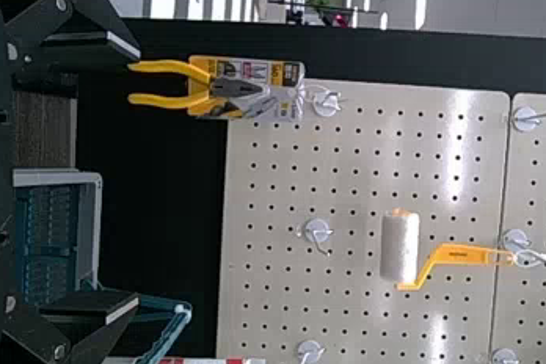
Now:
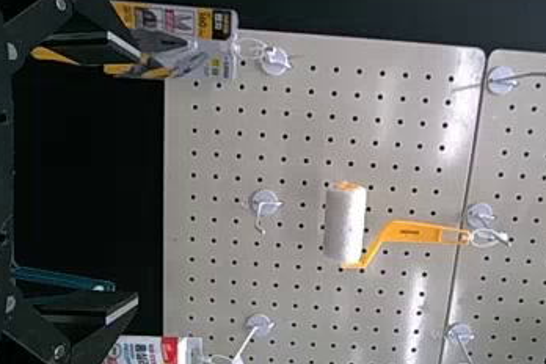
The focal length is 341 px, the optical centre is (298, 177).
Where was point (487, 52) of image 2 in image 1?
[510, 95]
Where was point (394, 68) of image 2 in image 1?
[431, 109]
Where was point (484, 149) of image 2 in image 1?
[514, 180]
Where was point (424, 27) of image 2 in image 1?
[454, 75]
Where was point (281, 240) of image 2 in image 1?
[331, 267]
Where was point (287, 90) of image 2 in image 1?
[337, 129]
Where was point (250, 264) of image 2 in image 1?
[301, 290]
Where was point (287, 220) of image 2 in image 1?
[337, 247]
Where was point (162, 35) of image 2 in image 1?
[240, 83]
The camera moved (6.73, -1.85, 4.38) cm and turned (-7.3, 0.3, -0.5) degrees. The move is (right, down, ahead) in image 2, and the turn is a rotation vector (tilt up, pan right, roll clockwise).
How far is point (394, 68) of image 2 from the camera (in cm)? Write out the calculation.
Same point in image 1: (431, 109)
Lens distortion: small
With the camera's turn undone = (431, 109) rotated by (7.3, -0.3, 0.5) degrees = (434, 64)
Shift in x = 434 - 394 = 40 px
Pixels from centre = 434 - 298 = 136 px
Depth = (focal length * move right - pixels from centre * move ahead) / shift = (341 * 6.73 - 136 * 4.38) / 40 = (2294.93 - 595.68) / 40 = 1699.25 / 40 = 42.5 cm
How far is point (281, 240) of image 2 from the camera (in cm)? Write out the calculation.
Same point in image 1: (331, 267)
Lens distortion: small
With the camera's turn undone = (331, 267) rotated by (7.3, -0.3, 0.5) degrees = (328, 222)
Shift in x = 328 - 281 = 47 px
Pixels from centre = 328 - 298 = 30 px
Depth = (focal length * move right - pixels from centre * move ahead) / shift = (341 * 6.73 - 30 * 4.38) / 47 = (2294.93 - 131.4) / 47 = 2163.53 / 47 = 46.0 cm
